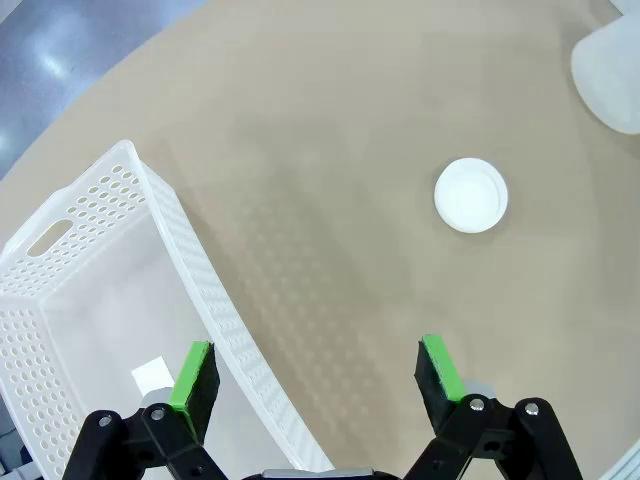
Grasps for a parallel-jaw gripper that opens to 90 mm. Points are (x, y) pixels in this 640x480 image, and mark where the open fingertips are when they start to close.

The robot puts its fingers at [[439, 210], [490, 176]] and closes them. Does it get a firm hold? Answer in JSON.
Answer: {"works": false, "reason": "too_narrow"}

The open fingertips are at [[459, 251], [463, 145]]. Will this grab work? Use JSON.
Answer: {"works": true}

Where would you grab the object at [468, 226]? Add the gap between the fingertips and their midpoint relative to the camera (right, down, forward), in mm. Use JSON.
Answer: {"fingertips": [[436, 158], [500, 236]], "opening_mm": 76, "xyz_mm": [113, -37, 252]}

